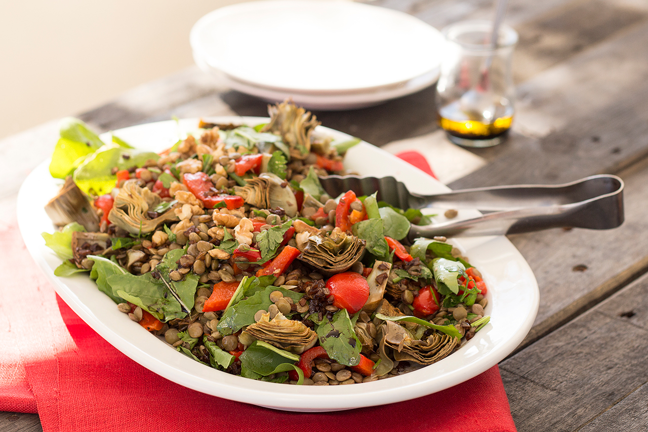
- checking depth order, the metal tongs at (501, 205) or the drinking glass at (476, 84) nearer the camera? Answer in a sentence.
- For the metal tongs at (501, 205) versus the drinking glass at (476, 84), closer to the camera is the metal tongs.
- Say the depth of the lentil salad at (270, 259). Answer in a sentence.
- Looking through the camera, the lentil salad at (270, 259) is about 52.5 cm away.
- As seen in the photo, which lies farther from the camera: the roasted artichoke heart at (414, 346) or the roasted red pepper piece at (209, 191)? Answer in a sentence.
- Looking at the roasted artichoke heart at (414, 346) and the roasted red pepper piece at (209, 191), the one further back is the roasted red pepper piece.
- please estimate depth for point (302, 20)
Answer in a sentence.
- From where the picture was taken, point (302, 20) is about 89.8 cm away.
- Camera-to-point (387, 45) range? Tell me briefly.
- The z-distance from the camera to point (387, 45) is 86.4 cm.
